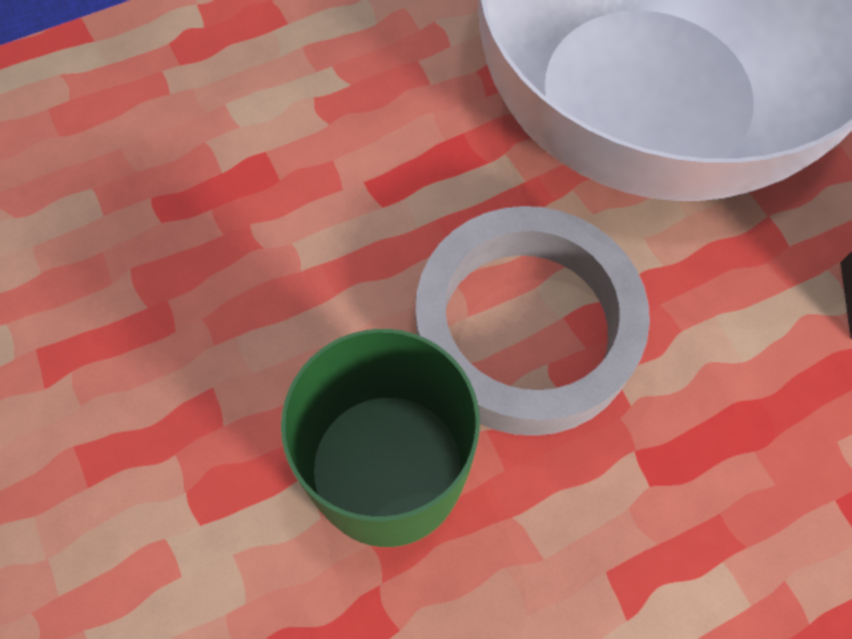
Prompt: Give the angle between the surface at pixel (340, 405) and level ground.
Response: 87°

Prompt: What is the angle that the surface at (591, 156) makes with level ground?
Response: 84°

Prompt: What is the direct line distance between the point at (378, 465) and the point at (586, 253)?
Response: 13 centimetres

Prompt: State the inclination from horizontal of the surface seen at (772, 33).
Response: 46°

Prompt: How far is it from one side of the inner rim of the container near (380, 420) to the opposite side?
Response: 7 centimetres

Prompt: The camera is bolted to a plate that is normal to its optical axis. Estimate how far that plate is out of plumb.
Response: 67°

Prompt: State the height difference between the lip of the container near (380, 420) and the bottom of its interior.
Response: 7 centimetres

